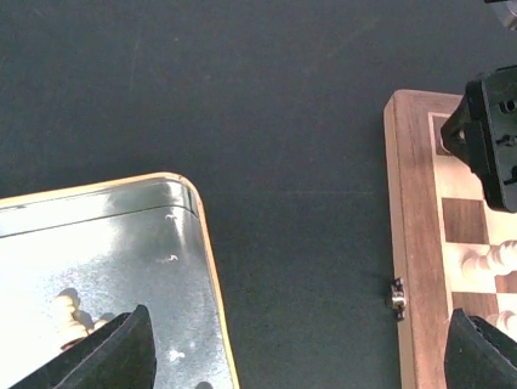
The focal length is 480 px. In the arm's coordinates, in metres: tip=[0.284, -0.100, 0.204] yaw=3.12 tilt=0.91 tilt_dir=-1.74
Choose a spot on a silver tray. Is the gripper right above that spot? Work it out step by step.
Silver tray: at (123, 242)
Spot straight below the gripper: (239, 381)
Gap right in the picture ~ -0.076 m
Gap up in the picture ~ 0.075 m
Picture right, in the arm's axes = (cos(yaw), sin(yaw)) = (cos(3.12), sin(3.12)) = (-1.000, 0.022)
Picture up, in the arm's axes = (-sin(yaw), cos(yaw)) = (-0.022, -1.000)
Move = gap right * picture right + gap up * picture up = -0.076 * (-1.000, 0.022) + 0.075 * (-0.022, -1.000) = (0.074, -0.077) m
New position = tip + move = (0.284, -0.100) + (0.074, -0.077) = (0.358, -0.177) m
Length of the move = sqrt(0.074**2 + (-0.077)**2) = 0.107 m
Lined up (within 0.02 m)? 0.107 >= 0.02, so no
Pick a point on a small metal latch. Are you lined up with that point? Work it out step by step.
Small metal latch: at (398, 300)
Spot straight below the gripper: (239, 381)
Gap right in the picture ~ 0.091 m
Gap up in the picture ~ 0.046 m
Picture right, in the arm's axes = (cos(yaw), sin(yaw)) = (cos(3.12), sin(3.12)) = (-1.000, 0.022)
Picture up, in the arm's axes = (-sin(yaw), cos(yaw)) = (-0.022, -1.000)
Move = gap right * picture right + gap up * picture up = 0.091 * (-1.000, 0.022) + 0.046 * (-0.022, -1.000) = (-0.092, -0.044) m
New position = tip + move = (0.284, -0.100) + (-0.092, -0.044) = (0.192, -0.144) m
Length of the move = sqrt((-0.092)**2 + (-0.044)**2) = 0.102 m
Lined up (within 0.02 m)? 0.102 >= 0.02, so no
